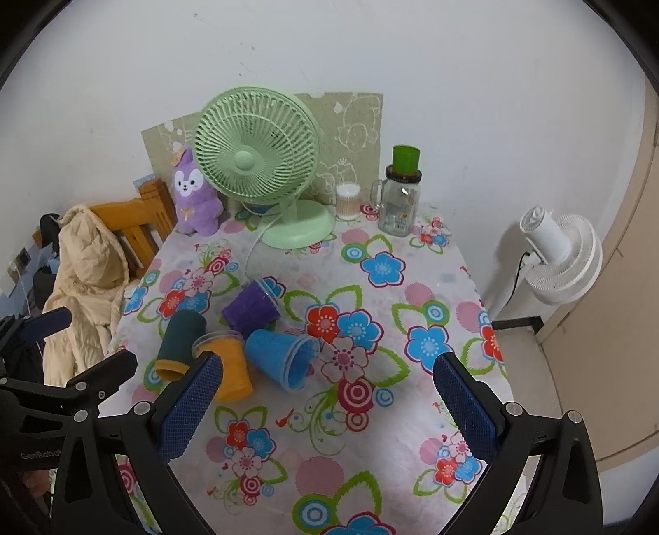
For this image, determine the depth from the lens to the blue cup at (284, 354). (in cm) 28.5
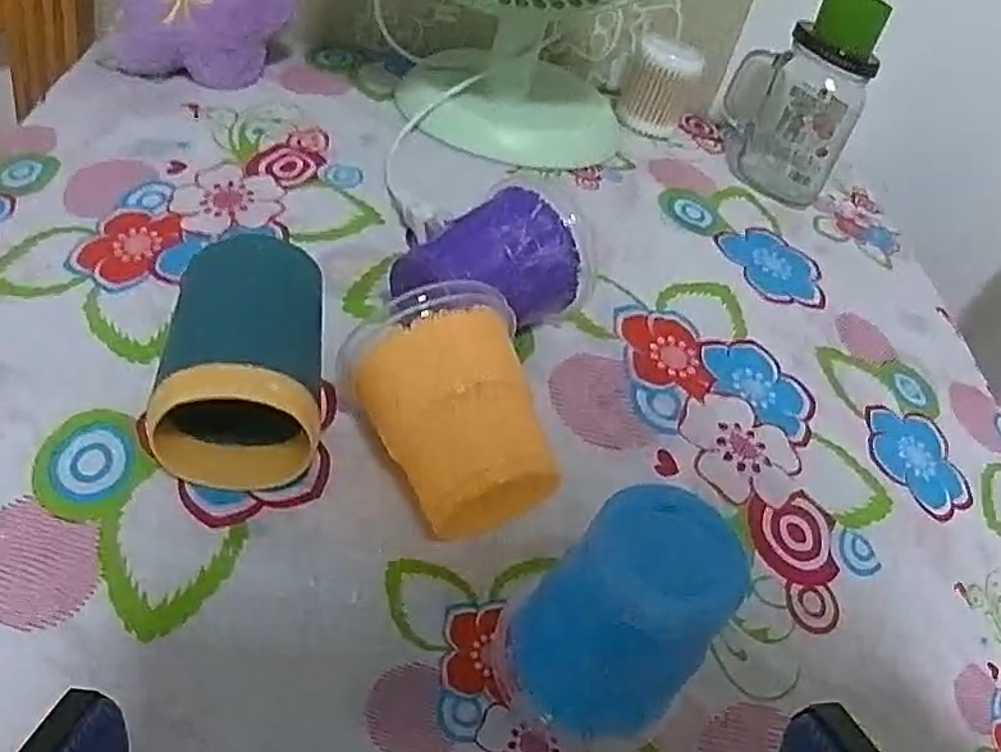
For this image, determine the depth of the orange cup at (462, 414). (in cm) 28.7
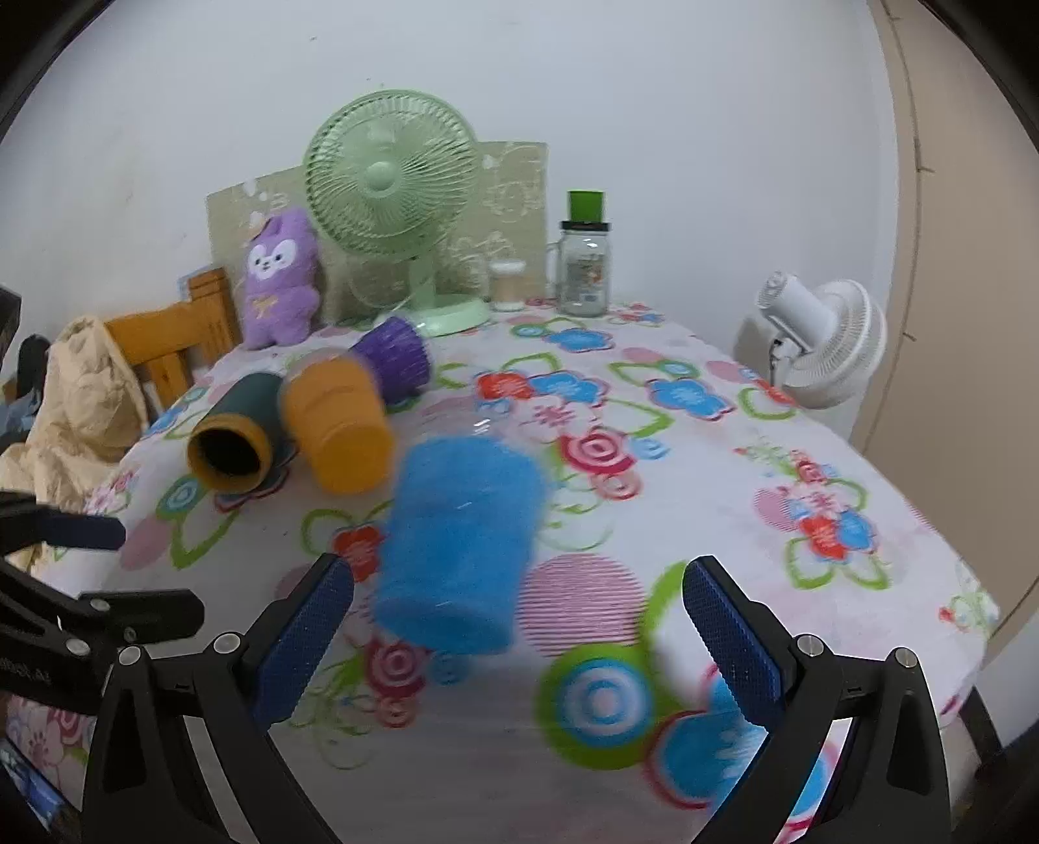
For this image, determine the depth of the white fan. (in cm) 57.2
